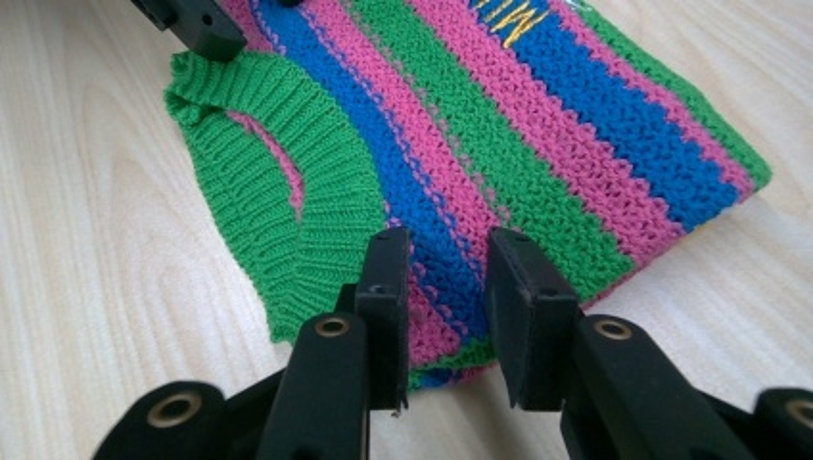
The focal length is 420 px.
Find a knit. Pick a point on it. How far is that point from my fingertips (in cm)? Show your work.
Where the fingertips would meet: pixel (438, 254), depth: about 11.2 cm
Knit: pixel (449, 119), depth: about 11.4 cm
Ahead = object depth - fingertip depth = 11.4 - 11.2 = 0.2 cm
Right of the fingertips: about 0.3 cm
Down from the fingertips: about -3.6 cm
Distance = sqrt(ahead^2 + right^2 + down^2) = sqrt(0.2^2 + 0.3^2 + (-3.6)^2) = 3.6 cm
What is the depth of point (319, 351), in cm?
6.2
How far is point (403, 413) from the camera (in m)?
0.110
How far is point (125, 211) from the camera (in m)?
0.146
